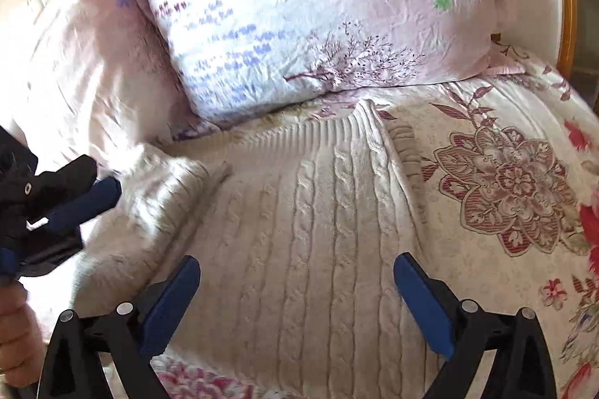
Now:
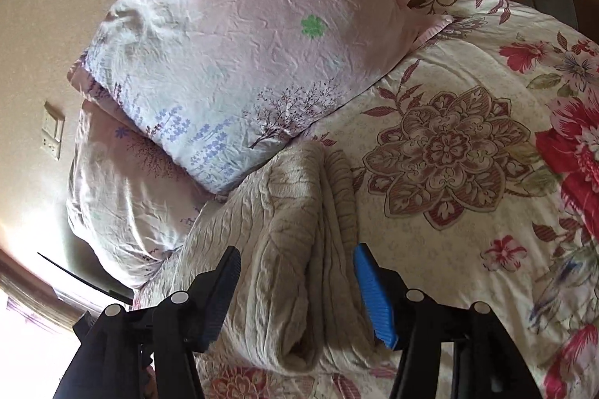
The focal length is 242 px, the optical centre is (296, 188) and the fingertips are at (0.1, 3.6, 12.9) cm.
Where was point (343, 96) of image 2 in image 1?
[414, 77]
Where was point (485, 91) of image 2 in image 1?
[551, 148]
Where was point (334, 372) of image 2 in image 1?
out of view
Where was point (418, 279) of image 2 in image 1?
[491, 301]
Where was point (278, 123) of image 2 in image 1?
[337, 67]
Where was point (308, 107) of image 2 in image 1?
[379, 68]
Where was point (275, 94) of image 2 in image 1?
[361, 34]
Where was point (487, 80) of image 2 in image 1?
[553, 140]
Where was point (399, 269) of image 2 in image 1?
[474, 287]
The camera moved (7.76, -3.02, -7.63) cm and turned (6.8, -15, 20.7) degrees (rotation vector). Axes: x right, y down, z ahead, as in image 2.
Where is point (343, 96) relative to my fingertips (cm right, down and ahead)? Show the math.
Match in image 1: (414, 77)
Lens distortion: too large to triangulate
Depth: about 27.3 cm
Right of the camera: about 5.6 cm
Down from the camera: about -11.0 cm
From the fingertips = (right, down, depth) - fingertips = (5.6, -11.0, 27.3) - (0.1, 3.6, 12.9) = (5.5, -14.6, 14.4) cm
If I closed now, would that point be between the fingertips? no
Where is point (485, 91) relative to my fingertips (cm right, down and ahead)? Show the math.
Match in image 1: (551, 148)
Lens distortion: too large to triangulate
Depth: about 14.8 cm
Right of the camera: about 16.3 cm
Down from the camera: about -8.4 cm
From the fingertips = (right, down, depth) - fingertips = (16.3, -8.4, 14.8) - (0.1, 3.6, 12.9) = (16.2, -12.0, 1.9) cm
If I closed now, would that point be between the fingertips? no
